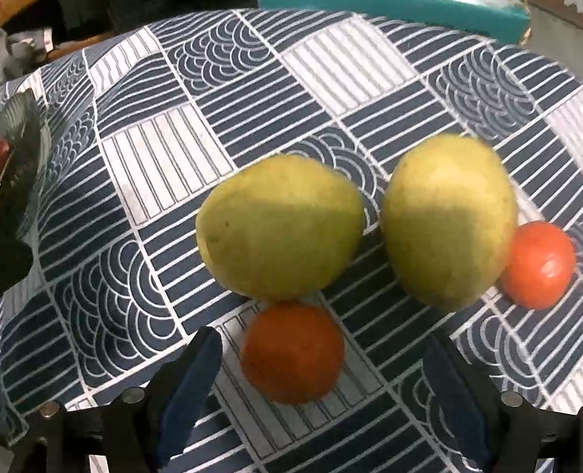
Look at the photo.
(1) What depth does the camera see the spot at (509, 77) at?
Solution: Roughly 0.179 meters.
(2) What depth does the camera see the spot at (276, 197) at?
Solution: Roughly 0.115 meters.
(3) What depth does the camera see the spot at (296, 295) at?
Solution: Roughly 0.128 meters.
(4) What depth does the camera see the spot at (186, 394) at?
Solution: Roughly 0.081 meters.
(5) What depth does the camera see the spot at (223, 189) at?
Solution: Roughly 0.125 meters.
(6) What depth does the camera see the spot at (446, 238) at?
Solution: Roughly 0.108 meters.
